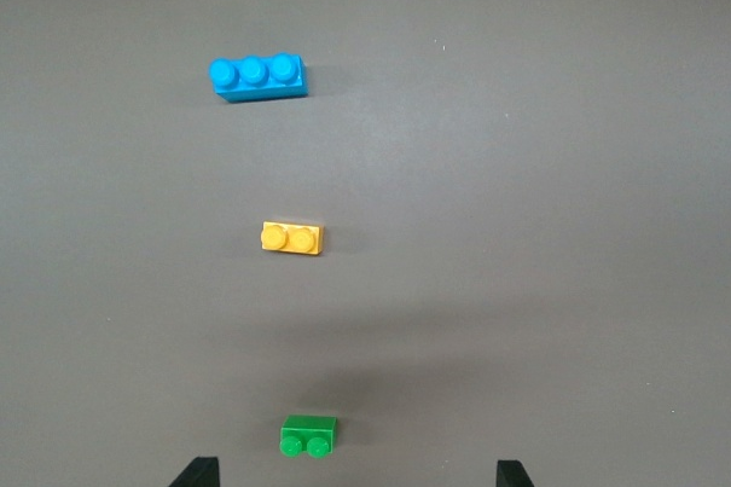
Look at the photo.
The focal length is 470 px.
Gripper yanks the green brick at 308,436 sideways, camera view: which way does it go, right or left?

right

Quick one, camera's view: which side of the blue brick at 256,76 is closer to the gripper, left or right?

right

